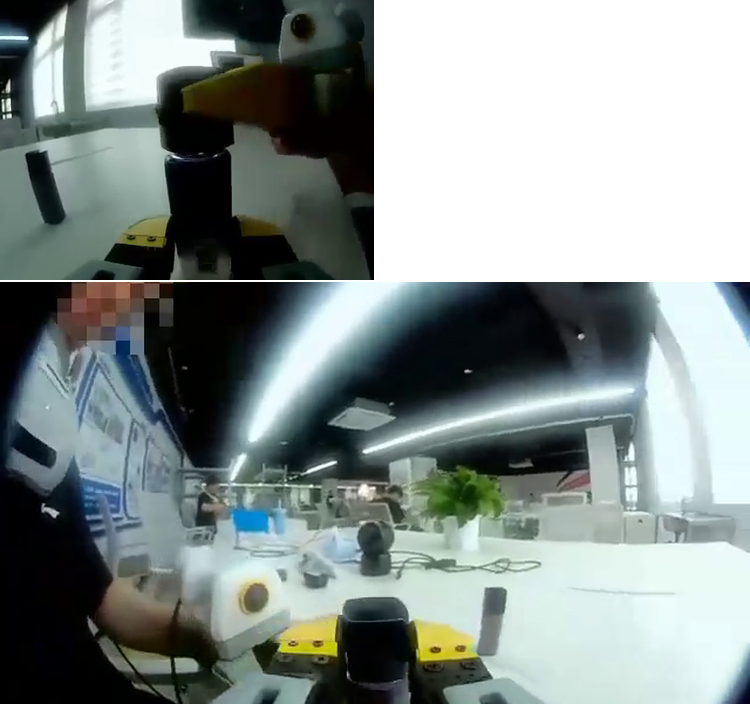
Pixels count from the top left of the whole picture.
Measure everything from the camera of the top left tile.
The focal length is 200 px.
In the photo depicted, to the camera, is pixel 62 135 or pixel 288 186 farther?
pixel 62 135

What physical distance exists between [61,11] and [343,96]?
3.73m

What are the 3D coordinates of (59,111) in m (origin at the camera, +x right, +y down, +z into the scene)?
(-1.936, -0.402, 2.482)

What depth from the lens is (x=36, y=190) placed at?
6.21 inches

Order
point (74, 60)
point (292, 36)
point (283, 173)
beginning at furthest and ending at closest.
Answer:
point (74, 60) → point (283, 173) → point (292, 36)

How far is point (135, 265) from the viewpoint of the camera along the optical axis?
65 millimetres

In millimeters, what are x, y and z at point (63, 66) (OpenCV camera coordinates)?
(-1797, -1038, 2281)

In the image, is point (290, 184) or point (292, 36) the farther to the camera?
point (290, 184)

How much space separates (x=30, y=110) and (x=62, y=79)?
1.79m

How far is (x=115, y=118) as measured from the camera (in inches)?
73.05

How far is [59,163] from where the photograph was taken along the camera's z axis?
428 mm

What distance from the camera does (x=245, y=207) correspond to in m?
0.20

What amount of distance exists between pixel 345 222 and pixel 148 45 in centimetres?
172.8

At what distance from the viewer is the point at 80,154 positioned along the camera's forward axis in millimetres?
531

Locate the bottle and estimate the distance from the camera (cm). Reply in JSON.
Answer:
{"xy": [198, 196], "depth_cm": 9.1}

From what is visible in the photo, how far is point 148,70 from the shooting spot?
1571mm

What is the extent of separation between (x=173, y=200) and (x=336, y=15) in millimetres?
190

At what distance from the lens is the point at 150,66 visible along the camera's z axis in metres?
1.55
